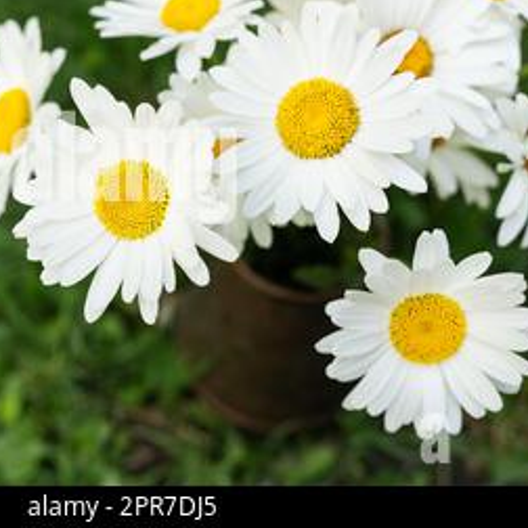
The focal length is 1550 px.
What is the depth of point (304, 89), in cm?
48.7
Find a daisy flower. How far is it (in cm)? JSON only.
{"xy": [124, 202], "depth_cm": 48.8}
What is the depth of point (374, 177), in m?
0.468
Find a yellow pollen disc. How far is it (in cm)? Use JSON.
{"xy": [317, 118], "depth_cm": 48.5}
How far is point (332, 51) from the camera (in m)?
0.480
